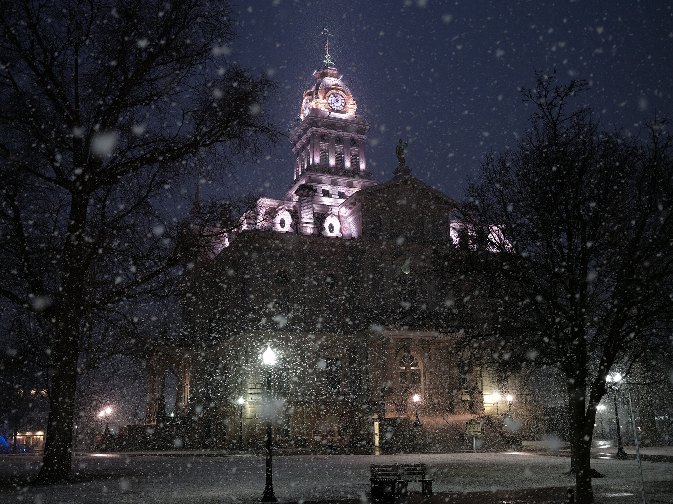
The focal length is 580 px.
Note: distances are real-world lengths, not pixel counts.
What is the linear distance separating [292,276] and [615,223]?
34959mm

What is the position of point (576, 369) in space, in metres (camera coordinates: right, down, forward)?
(5.42, 2.66, 13.05)

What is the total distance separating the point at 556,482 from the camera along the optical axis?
1766cm

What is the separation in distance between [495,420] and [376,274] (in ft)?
48.9

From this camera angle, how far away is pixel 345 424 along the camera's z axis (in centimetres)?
4212

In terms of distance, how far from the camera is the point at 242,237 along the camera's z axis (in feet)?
152

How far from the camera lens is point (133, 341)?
69.2 feet

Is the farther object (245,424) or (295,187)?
(295,187)

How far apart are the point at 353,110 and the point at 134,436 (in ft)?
153

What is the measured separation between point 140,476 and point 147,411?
112 ft

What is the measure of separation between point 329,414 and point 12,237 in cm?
3127

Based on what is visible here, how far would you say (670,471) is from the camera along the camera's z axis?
21094 mm

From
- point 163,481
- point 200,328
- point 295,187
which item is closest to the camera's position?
point 163,481

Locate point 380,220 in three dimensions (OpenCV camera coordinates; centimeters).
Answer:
(382, -277, 4997)

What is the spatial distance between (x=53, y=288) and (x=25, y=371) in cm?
1361

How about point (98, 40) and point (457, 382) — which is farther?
point (457, 382)

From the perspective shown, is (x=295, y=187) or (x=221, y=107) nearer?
(x=221, y=107)

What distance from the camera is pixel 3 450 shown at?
5816cm

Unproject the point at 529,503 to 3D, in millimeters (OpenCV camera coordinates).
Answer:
(4444, 5800, 13320)

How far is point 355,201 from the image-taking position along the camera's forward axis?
2025 inches

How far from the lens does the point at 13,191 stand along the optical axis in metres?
15.0

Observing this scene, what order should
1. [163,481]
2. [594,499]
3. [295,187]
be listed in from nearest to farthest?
[594,499], [163,481], [295,187]

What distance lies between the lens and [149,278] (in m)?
16.1
